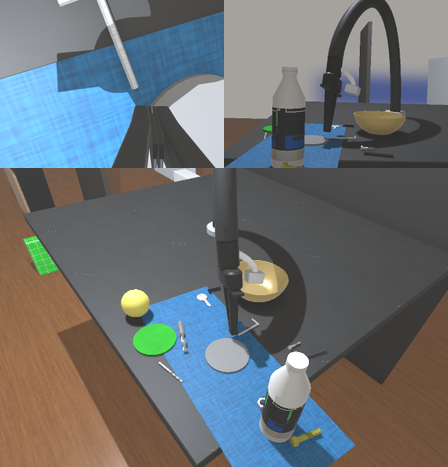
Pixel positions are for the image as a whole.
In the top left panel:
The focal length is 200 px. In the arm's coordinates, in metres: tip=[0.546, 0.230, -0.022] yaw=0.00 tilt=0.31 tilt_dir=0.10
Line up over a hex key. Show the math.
Hex key: pixel (108, 21)
Spot straight below the gripper: (141, 106)
Offset right in the picture ≈ -0.022 m
Offset up in the picture ≈ 0.056 m
Picture right, in the arm's axes = (cos(yaw), sin(yaw)) = (cos(0.00), sin(0.00)) = (1.000, 0.000)
Picture up, in the arm's axes = (-sin(yaw), cos(yaw)) = (0.000, 1.000)
Move = offset right * picture right + offset up * picture up = -0.022 * (1.000, 0.000) + 0.056 * (0.000, 1.000) = (-0.022, 0.056) m
Goal = tip + move = (0.546, 0.230) + (-0.022, 0.056) = (0.524, 0.286) m
Distance to move = sqrt((-0.022)^2 + 0.056^2) = 0.060 m
Lined up to begin with (within 0.02 m)? 0.060 >= 0.02, so no
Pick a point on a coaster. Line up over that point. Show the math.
Coaster: pixel (210, 116)
Spot straight below the gripper: (141, 106)
Offset right in the picture ≈ 0.054 m
Offset up in the picture ≈ -0.012 m
Picture right, in the arm's axes = (cos(yaw), sin(yaw)) = (cos(0.00), sin(0.00)) = (1.000, 0.000)
Picture up, in the arm's axes = (-sin(yaw), cos(yaw)) = (0.000, 1.000)
Move = offset right * picture right + offset up * picture up = 0.054 * (1.000, 0.000) + (-0.012) * (0.000, 1.000) = (0.054, -0.012) m
Goal = tip + move = (0.546, 0.230) + (0.054, -0.012) = (0.600, 0.218) m
Distance to move = sqrt(0.054^2 + (-0.012)^2) = 0.055 m
Lined up to begin with (within 0.02 m)? 0.055 >= 0.02, so no
